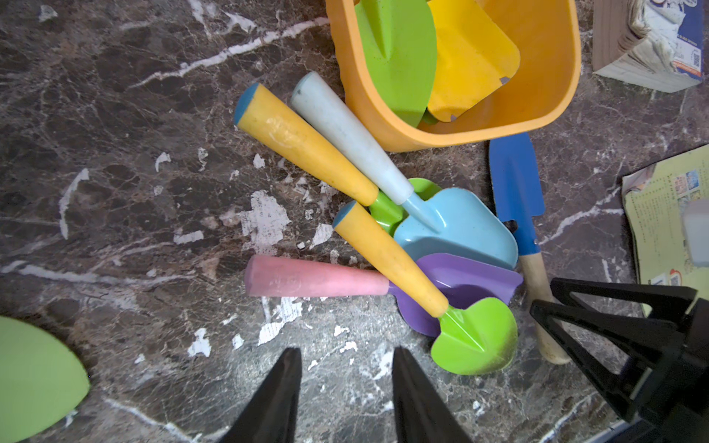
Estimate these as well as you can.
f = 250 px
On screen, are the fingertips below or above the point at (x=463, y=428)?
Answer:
Above.
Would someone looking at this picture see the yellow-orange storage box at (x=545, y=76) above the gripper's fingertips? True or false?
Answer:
True.
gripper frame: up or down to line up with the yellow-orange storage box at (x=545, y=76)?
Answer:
Up.
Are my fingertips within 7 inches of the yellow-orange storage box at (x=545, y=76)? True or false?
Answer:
False.
